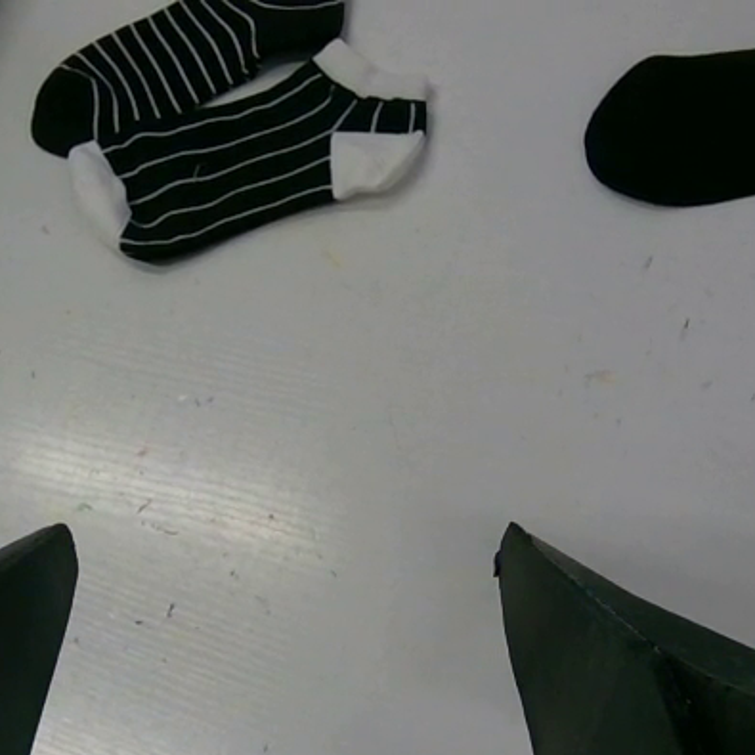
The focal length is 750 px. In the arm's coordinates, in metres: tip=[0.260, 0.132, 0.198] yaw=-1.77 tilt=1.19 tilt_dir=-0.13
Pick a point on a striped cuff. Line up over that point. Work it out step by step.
Striped cuff: pixel (734, 115)
Spot straight below the gripper: (378, 627)
Gap right in the image ~ 0.181 m
Gap up in the image ~ 0.243 m
Image right, in the arm's axes = (cos(yaw), sin(yaw)) = (cos(-1.77), sin(-1.77)) = (-0.198, -0.980)
Image up, in the arm's axes = (-sin(yaw), cos(yaw)) = (0.980, -0.198)
Move = gap right * image right + gap up * image up = 0.181 * (-0.198, -0.980) + 0.243 * (0.980, -0.198) = (0.202, -0.225) m
Goal = tip + move = (0.260, 0.132) + (0.202, -0.225) = (0.462, -0.093) m
Length of the move = sqrt(0.202**2 + (-0.225)**2) = 0.302 m
Already lined up (within 0.02 m)? 0.302 >= 0.02, so no
